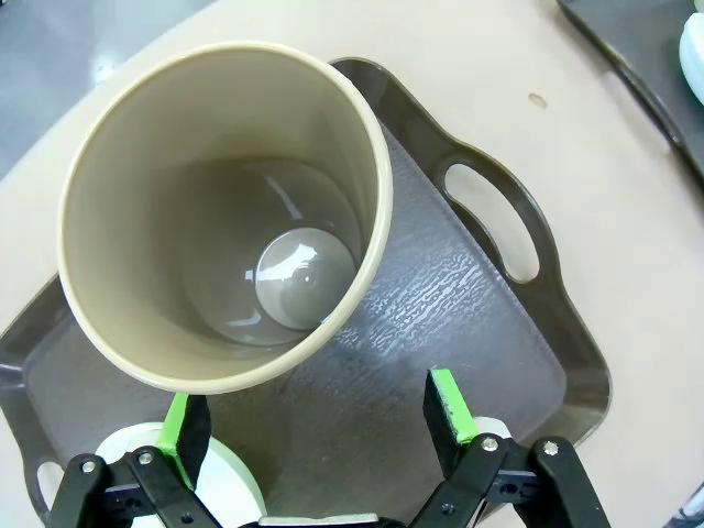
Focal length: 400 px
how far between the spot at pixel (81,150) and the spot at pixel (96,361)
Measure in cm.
21.8 cm
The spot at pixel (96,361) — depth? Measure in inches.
9.9 in
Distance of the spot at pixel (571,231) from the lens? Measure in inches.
9.6 in
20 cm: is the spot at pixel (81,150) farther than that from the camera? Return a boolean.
False
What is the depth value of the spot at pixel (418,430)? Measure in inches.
9.1 in
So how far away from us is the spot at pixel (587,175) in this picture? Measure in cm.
24.8 cm
